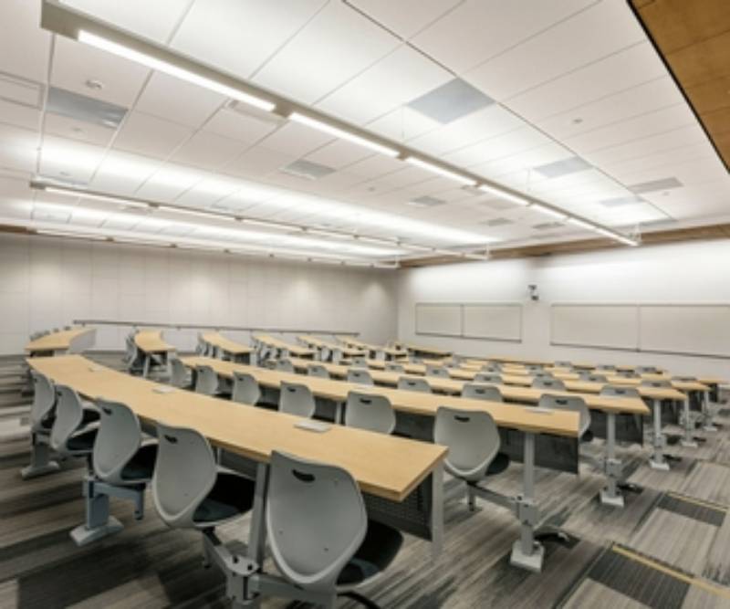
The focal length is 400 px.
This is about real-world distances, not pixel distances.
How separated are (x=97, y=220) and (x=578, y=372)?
35.9 ft

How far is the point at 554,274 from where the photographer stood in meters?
11.7

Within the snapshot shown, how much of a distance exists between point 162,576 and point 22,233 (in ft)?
38.6

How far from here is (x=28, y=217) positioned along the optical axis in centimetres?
957

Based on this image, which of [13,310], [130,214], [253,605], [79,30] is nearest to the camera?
[253,605]

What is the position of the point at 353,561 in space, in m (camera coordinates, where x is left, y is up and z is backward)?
(0.05, -1.02, -1.60)

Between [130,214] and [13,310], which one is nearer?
[130,214]

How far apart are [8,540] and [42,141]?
4.70 metres

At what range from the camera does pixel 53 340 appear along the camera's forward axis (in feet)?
21.8

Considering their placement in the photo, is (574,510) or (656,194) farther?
(656,194)

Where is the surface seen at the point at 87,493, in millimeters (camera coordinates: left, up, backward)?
(1799, -1223, -2609)

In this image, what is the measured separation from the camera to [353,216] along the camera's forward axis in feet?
28.9

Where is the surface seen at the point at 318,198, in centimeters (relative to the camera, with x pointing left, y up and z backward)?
(85, 195, -742)

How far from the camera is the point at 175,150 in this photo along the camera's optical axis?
206 inches

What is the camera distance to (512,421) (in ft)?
8.42

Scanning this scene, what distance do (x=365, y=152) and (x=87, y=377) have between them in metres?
3.94

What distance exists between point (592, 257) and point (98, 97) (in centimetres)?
1126

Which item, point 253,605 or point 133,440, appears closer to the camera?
point 253,605

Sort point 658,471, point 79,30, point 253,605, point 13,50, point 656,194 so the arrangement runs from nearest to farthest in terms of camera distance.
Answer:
1. point 253,605
2. point 79,30
3. point 13,50
4. point 658,471
5. point 656,194

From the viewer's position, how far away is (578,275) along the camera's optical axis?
440 inches

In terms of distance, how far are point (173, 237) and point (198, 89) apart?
8725 millimetres

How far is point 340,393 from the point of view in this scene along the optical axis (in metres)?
3.78

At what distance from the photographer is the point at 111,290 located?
11891 millimetres
